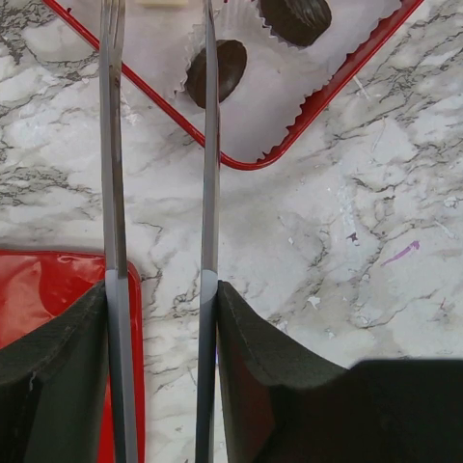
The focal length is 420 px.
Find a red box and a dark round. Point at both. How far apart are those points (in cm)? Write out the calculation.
Red box: at (314, 103), depth: about 22.6 cm
Dark round: at (298, 18), depth: about 20.4 cm
Difference in the image plane: about 3.8 cm
Depth difference = 22.6 - 20.4 = 2.2 cm
Distance = sqrt(difference in the image plane^2 + depth difference^2) = sqrt(3.8^2 + 2.2^2) = 4.4 cm
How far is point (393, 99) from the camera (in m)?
0.235
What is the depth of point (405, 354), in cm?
27.7
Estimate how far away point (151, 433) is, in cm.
29.0
